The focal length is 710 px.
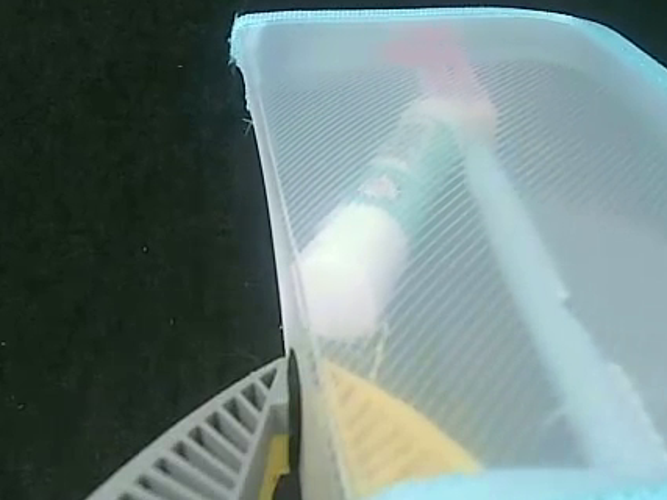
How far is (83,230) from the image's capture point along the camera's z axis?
0.225 m

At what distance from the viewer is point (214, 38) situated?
23.6cm

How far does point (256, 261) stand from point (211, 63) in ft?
0.216

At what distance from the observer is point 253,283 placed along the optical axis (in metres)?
0.225

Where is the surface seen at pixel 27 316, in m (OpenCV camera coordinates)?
(-0.092, 0.020, 0.221)

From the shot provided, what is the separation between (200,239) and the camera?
8.92 inches

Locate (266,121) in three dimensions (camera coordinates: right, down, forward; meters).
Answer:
(-0.021, -0.041, 0.231)

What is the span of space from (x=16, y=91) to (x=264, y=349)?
0.111 metres

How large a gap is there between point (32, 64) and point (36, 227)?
5.1 centimetres

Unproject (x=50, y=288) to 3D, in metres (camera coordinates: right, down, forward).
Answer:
(-0.086, 0.012, 0.222)

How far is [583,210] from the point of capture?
0.226 meters

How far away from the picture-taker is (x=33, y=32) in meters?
0.232

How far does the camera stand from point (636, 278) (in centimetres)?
21.3

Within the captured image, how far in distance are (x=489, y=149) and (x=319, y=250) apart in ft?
0.238

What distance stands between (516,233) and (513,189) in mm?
17

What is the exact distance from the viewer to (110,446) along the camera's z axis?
0.217 m

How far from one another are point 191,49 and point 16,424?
0.128m

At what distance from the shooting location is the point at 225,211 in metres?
0.228
